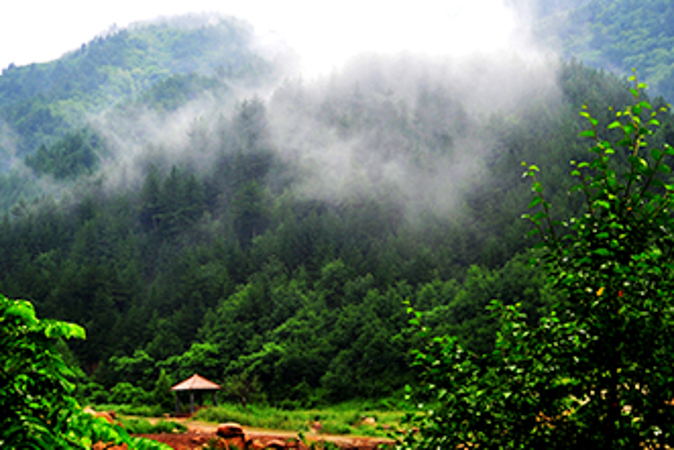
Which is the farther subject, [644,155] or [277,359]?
[277,359]

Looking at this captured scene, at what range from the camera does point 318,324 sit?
76942 mm

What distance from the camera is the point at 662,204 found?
5000 mm

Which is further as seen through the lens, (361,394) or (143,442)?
(361,394)

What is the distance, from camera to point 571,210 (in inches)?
3078

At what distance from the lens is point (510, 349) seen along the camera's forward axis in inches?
213

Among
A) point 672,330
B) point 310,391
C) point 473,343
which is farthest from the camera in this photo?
point 310,391

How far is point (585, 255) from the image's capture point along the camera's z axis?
4880mm

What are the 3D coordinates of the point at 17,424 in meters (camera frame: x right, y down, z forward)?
(-2.10, 1.31, 4.82)

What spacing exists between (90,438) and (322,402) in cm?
6026

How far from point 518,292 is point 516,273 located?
2523mm

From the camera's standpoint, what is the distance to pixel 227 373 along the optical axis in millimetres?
73866

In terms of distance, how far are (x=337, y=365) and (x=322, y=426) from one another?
22731 millimetres

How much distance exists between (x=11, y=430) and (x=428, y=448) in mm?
2795

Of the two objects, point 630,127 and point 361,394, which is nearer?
point 630,127

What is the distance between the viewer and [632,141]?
5015 mm

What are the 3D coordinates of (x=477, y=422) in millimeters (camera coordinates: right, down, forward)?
(951, 1345, 5169)

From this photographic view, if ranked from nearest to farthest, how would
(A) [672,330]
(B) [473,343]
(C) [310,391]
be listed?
(A) [672,330], (B) [473,343], (C) [310,391]

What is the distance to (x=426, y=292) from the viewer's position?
78650 millimetres

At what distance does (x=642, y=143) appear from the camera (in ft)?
17.2

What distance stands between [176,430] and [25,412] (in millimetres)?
33312

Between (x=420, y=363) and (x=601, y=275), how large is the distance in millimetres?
1448

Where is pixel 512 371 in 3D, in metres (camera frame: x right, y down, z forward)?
(1.21, 1.02, 5.33)
